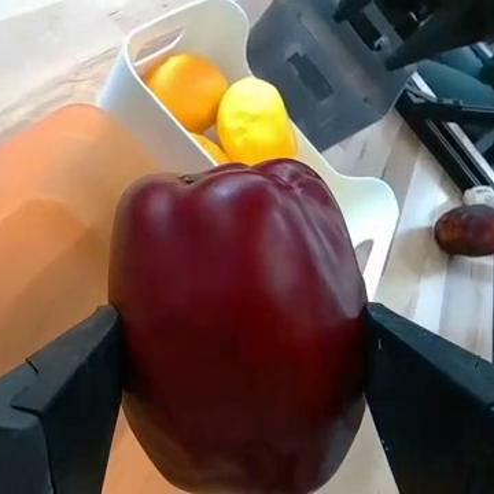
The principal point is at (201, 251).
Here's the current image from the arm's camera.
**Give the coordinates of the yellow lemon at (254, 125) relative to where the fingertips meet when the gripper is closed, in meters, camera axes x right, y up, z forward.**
(0.022, 0.095, 0.158)

